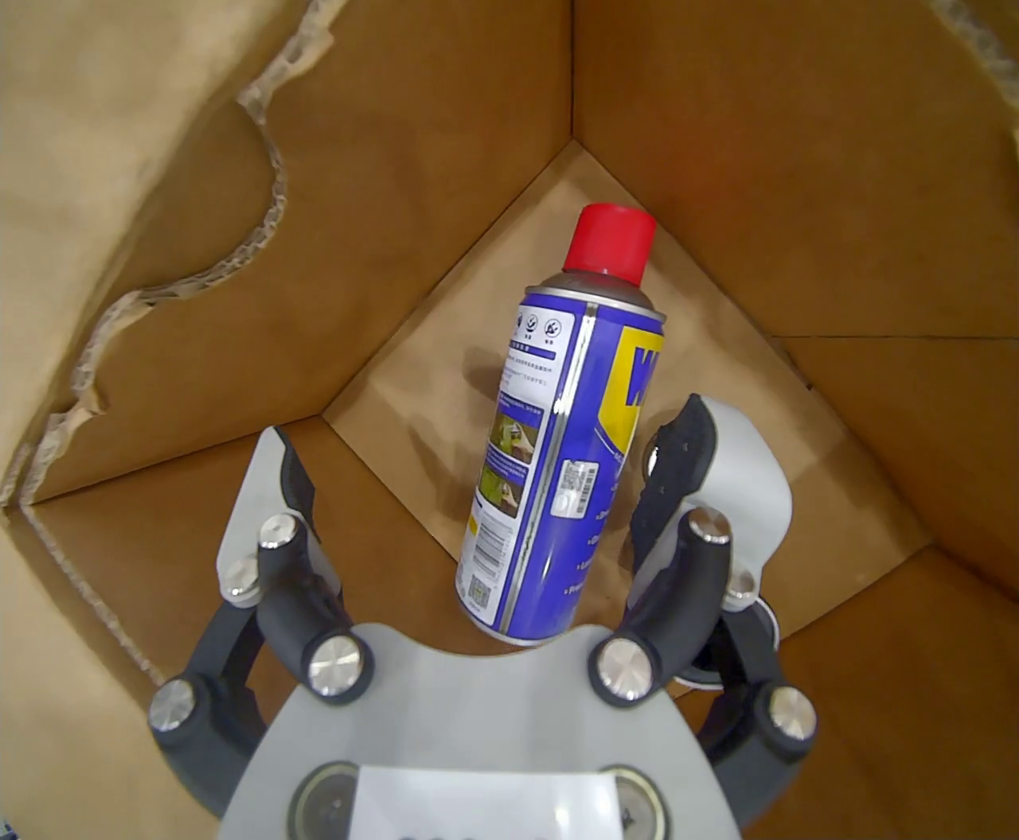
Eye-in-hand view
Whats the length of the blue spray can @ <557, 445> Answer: About 19.3 centimeters
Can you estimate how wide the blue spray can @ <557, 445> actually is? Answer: About 5.8 centimeters
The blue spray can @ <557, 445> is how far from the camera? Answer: About 15.0 centimeters
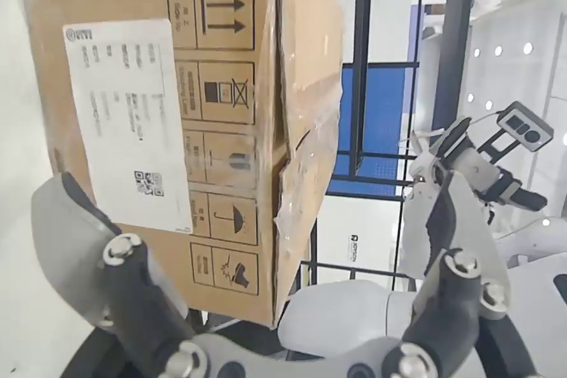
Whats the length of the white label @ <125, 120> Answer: About 13.1 centimeters
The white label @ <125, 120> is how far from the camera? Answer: About 18.7 centimeters
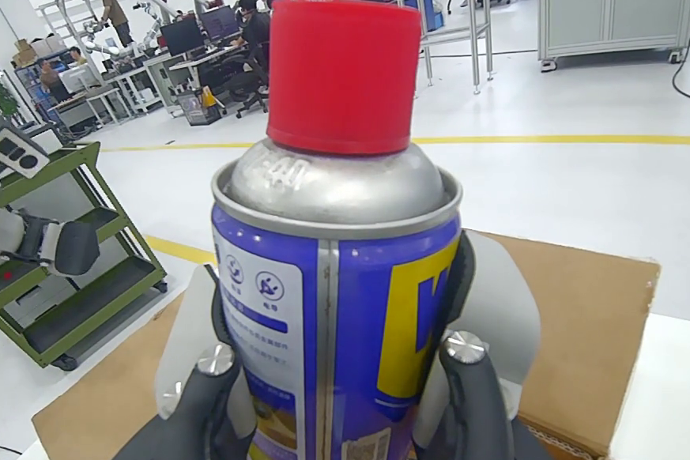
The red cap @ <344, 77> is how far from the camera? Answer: About 7.3 centimeters
